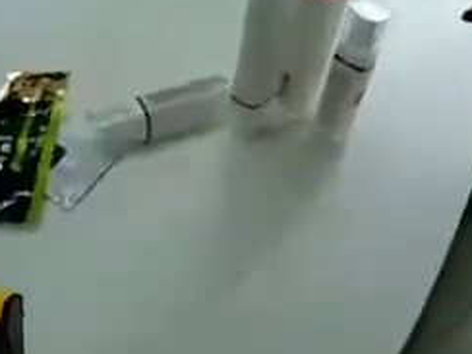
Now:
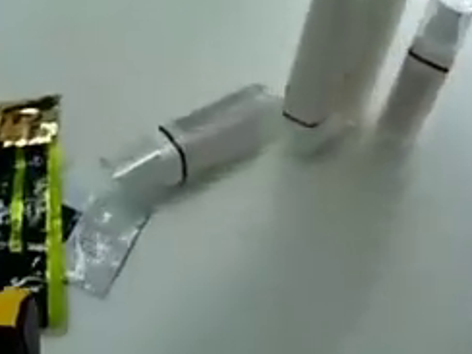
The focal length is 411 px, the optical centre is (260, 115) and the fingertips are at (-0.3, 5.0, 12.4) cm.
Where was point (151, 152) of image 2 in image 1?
[126, 113]
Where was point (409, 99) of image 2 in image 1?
[335, 95]
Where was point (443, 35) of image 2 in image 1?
[361, 41]
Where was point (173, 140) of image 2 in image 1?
[144, 107]
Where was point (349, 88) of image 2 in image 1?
[288, 84]
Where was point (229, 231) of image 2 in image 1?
[179, 182]
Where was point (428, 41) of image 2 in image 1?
[349, 46]
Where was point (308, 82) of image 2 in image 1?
[248, 72]
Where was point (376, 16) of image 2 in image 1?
[309, 25]
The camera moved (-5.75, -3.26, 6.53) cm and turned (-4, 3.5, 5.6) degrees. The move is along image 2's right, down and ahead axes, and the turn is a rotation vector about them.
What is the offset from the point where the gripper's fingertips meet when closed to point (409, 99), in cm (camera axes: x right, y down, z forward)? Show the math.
In image 1: (335, 95)
Lens distortion: small
With the camera's turn undone = (335, 95) rotated by (4, -3.5, -5.6) degrees = (306, 60)
Shift in x = 306 - 409 = -103 px
Pixels from centre = 306 - 260 = 46 px
Depth = (focal length * move right - pixels from centre * move ahead) / shift = (411 * (-5.75) - 46 * 6.53) / (-103) = (-2363.25 - 300.38) / (-103) = -2663.63 / (-103) = 25.9 cm
Right of the camera ≈ 9.8 cm
Down from the camera ≈ -1.1 cm
Offset = (right, down, depth) - fingertips = (9.8, -1.1, 25.9) - (-0.3, 5.0, 12.4) = (10.1, -6.1, 13.5) cm
Between the fingers? no
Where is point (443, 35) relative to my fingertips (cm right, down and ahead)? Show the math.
In image 1: (361, 41)
Lens distortion: too large to triangulate
Estimated depth ≈ 21.8 cm
Right of the camera ≈ 10.7 cm
Down from the camera ≈ -4.6 cm
Offset = (right, down, depth) - fingertips = (10.7, -4.6, 21.8) - (-0.3, 5.0, 12.4) = (11.0, -9.6, 9.4) cm
Between the fingers? no
